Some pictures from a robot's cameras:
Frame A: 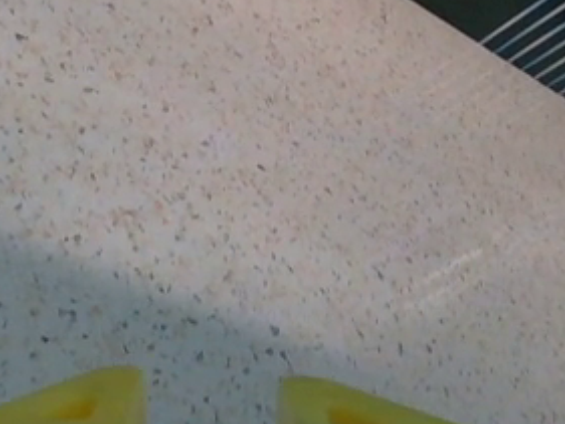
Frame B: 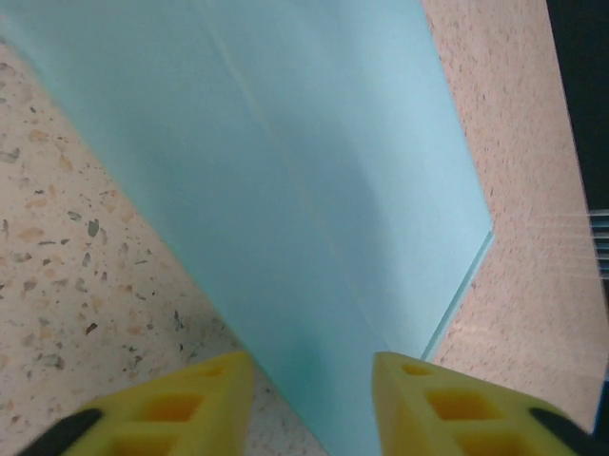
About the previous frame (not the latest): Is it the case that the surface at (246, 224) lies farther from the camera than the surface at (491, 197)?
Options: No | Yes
No
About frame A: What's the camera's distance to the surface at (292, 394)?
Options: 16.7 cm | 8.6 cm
8.6 cm
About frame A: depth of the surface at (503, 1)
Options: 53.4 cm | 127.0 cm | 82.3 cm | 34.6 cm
53.4 cm
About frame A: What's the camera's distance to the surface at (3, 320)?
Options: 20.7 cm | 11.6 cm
20.7 cm
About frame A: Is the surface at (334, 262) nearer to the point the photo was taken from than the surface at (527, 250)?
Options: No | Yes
Yes
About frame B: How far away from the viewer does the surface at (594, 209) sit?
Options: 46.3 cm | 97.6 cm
46.3 cm
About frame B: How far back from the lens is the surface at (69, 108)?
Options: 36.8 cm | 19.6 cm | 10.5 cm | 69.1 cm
10.5 cm
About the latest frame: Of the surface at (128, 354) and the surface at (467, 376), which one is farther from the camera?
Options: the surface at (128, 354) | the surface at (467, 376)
the surface at (128, 354)
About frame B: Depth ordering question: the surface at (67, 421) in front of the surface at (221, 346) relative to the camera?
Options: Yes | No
Yes
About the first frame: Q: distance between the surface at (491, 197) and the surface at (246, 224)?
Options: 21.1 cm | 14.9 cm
21.1 cm
